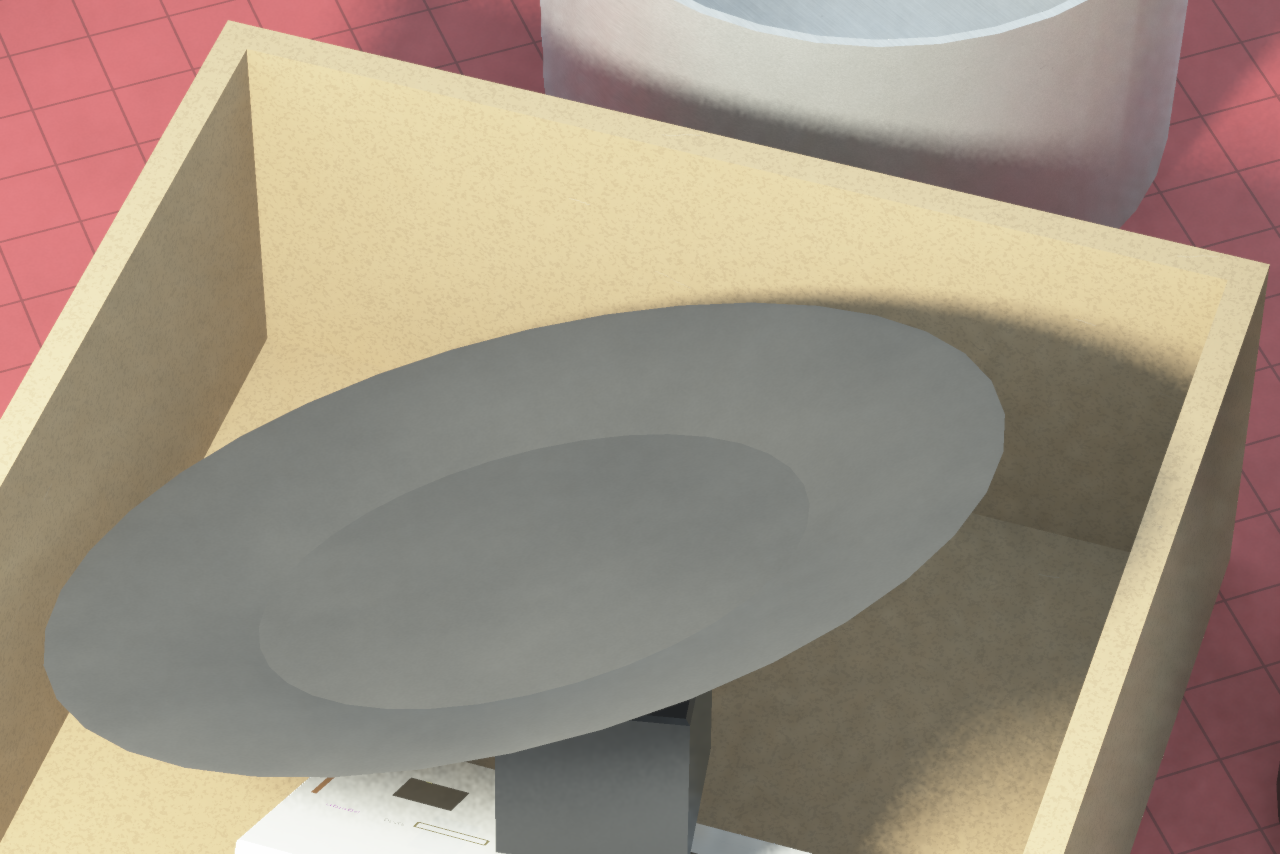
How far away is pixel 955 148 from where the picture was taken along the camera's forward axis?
1470mm

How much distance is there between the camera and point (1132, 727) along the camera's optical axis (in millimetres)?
1316

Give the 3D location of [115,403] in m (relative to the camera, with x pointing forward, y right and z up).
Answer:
(1.389, -0.143, 0.006)

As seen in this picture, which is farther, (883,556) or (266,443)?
(266,443)

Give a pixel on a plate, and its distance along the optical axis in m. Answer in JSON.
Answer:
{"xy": [524, 540], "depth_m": 1.309}

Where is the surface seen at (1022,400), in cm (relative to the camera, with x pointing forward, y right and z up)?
(142.6, 10.7, 0.7)

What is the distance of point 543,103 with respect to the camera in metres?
1.411

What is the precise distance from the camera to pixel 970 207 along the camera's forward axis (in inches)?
54.51

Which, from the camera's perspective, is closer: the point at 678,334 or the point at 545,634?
the point at 545,634

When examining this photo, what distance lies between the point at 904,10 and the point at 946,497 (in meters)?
0.392

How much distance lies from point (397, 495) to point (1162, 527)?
0.204 m

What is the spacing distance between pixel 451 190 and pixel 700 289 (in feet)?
0.248

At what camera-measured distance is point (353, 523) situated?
4.410 feet

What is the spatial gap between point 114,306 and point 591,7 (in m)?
0.193

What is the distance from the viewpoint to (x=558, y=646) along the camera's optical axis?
124.8 cm

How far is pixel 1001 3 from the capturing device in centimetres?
161.0

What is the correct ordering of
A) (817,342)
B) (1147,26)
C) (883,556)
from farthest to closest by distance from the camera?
(1147,26)
(817,342)
(883,556)

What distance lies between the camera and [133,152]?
5.148ft
